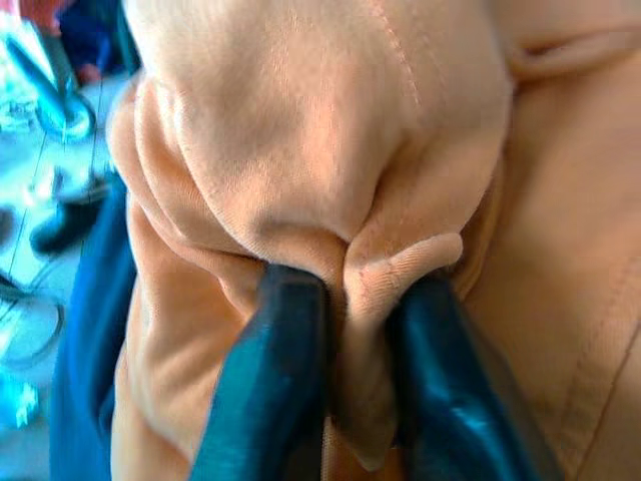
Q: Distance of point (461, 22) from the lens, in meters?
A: Maybe 0.063 meters.
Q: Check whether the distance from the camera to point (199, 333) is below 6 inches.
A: yes
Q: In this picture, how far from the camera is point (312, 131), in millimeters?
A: Around 63 millimeters.
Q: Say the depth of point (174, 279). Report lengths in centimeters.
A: Approximately 10.0 centimeters.
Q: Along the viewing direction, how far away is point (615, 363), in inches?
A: About 2.9 inches.
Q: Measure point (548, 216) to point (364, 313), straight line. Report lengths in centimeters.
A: roughly 5.0 centimeters
